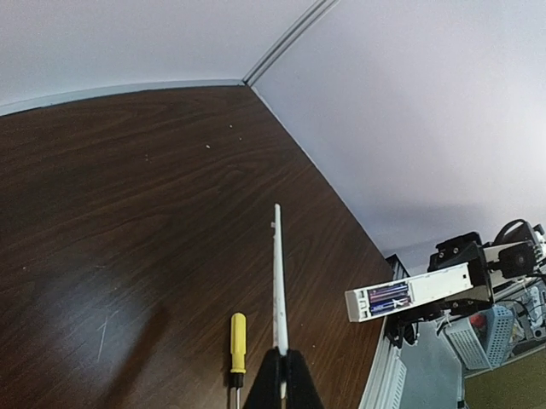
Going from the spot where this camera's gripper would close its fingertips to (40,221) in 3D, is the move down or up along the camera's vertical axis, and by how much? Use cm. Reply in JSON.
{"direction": "up", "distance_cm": 4.3}

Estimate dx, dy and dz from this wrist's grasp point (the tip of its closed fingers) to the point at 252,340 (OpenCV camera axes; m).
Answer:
(-0.039, 0.122, 0.275)

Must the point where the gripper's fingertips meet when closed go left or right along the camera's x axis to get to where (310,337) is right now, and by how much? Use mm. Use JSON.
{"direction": "right", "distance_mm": 48}

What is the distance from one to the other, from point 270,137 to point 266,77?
9.98 inches

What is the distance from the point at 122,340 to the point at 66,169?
8.84 inches

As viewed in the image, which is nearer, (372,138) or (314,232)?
(314,232)

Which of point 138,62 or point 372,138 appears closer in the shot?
point 138,62

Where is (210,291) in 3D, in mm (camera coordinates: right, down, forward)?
(-93, 105, 366)

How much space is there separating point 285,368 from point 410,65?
0.77m

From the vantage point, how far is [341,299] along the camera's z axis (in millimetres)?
555

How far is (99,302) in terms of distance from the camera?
0.26 meters

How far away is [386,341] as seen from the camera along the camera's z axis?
0.59 metres

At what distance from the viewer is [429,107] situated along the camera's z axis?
0.65 m

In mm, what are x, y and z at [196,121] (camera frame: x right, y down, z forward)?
(-166, -182, 534)

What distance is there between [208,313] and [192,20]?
0.50 m

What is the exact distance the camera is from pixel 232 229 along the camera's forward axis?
0.45 m

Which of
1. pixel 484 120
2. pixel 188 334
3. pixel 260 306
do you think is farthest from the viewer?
pixel 484 120

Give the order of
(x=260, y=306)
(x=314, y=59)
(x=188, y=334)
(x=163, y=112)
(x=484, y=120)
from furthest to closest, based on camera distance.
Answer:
1. (x=314, y=59)
2. (x=484, y=120)
3. (x=163, y=112)
4. (x=260, y=306)
5. (x=188, y=334)

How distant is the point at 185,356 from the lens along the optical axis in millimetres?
293

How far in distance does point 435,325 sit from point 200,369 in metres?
0.84

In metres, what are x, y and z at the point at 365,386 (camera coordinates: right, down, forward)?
(0.162, 0.329, 0.463)

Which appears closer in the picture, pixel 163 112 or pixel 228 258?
pixel 228 258

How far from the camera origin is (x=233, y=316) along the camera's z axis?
14.19 inches

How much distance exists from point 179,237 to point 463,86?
2.400 ft

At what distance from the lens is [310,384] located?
69mm

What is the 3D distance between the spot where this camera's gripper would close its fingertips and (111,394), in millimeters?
244

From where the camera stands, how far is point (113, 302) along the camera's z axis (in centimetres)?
26.9
